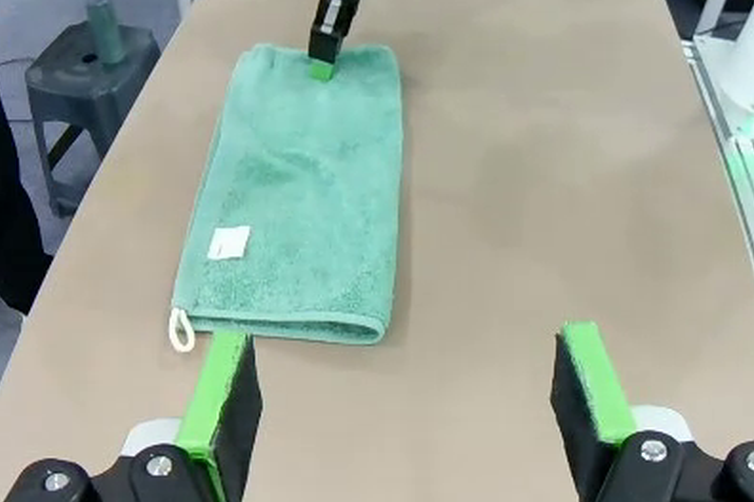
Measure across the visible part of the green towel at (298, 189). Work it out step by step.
Real size ≈ 16.9 cm
Endpoints: (204, 181), (398, 198)
Size in the image = √((398 - 204)² + (198 - 181)²) = 195 px
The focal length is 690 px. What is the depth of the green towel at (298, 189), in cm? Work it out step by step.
Distance from the camera = focal length × real size / size in the image = 690 × 16.9 / 195 = 59.8 cm
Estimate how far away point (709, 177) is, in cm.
63.9
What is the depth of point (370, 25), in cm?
77.4
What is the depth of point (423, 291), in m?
0.530
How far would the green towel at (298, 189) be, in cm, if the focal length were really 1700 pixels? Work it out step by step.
Distance from the camera = focal length × real size / size in the image = 1700 × 16.9 / 195 = 147.3 cm
